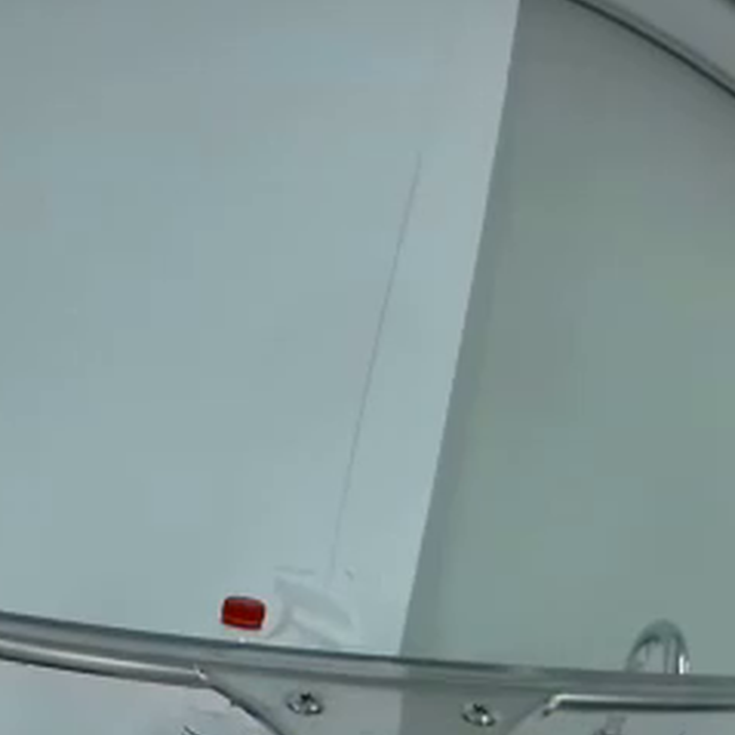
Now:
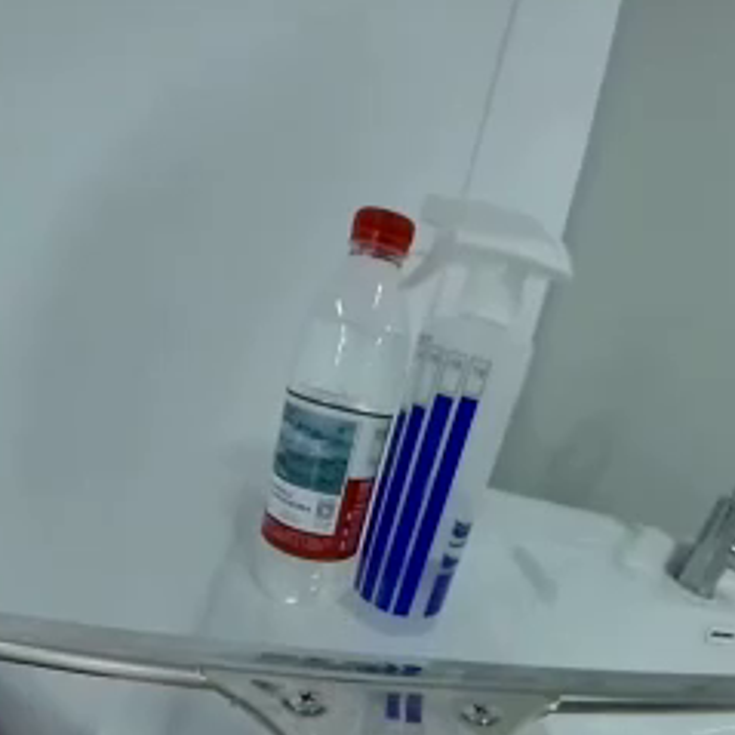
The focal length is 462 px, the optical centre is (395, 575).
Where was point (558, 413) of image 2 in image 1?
[460, 659]
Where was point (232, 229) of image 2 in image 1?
[164, 557]
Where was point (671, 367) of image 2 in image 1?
[560, 603]
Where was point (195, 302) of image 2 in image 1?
[137, 613]
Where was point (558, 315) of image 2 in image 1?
[450, 578]
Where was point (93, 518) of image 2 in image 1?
out of view
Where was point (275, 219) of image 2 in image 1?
[196, 551]
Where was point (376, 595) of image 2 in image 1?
out of view
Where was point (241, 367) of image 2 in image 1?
hidden
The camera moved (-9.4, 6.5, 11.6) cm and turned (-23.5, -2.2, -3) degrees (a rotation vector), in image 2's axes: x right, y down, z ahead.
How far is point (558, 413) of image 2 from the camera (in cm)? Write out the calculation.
In image 1: (460, 659)
Lens distortion: too large to triangulate
Depth ≈ 61.2 cm
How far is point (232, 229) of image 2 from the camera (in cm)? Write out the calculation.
In image 1: (164, 557)
Lens distortion: too large to triangulate
Depth ≈ 32.0 cm
